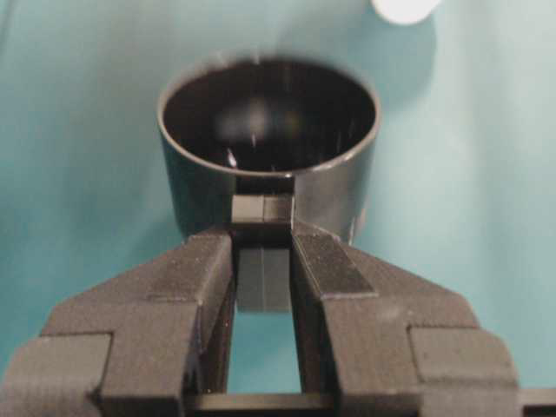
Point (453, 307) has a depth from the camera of 0.083m.
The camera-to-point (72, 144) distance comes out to 0.238m.
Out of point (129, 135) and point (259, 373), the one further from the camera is point (129, 135).
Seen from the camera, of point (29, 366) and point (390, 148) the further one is point (390, 148).
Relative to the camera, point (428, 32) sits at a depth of 0.264m.
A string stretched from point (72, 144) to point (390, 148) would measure 0.137m.
